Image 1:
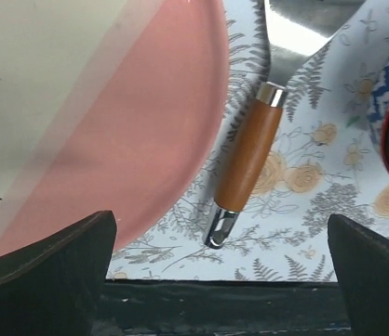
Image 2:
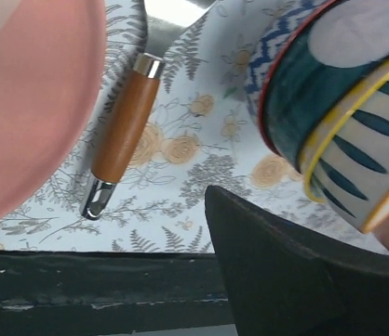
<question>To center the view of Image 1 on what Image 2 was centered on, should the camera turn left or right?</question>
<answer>right</answer>
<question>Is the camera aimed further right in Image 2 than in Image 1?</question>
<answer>yes</answer>
